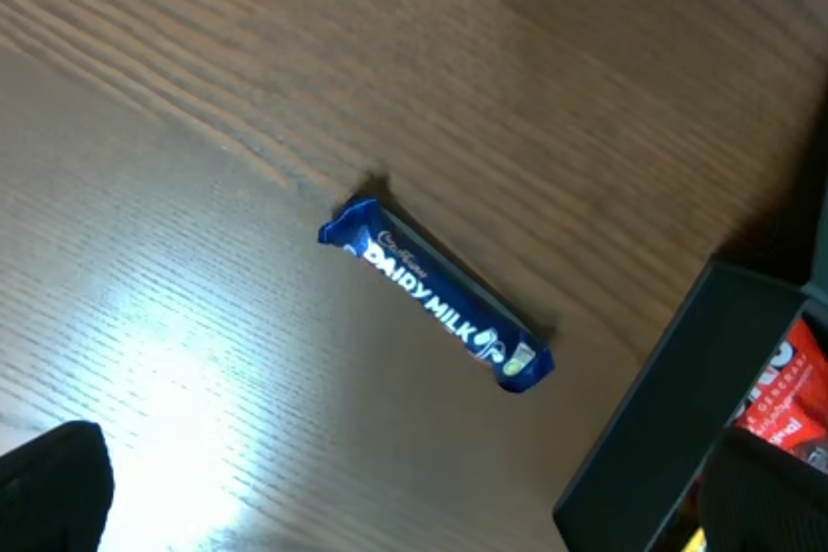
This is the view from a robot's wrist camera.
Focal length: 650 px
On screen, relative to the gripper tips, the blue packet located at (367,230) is higher.
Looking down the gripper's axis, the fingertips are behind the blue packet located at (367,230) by 0.228 meters.
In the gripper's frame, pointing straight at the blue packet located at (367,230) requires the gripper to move down.
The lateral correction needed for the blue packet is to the left.
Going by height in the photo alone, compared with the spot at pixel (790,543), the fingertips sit higher.
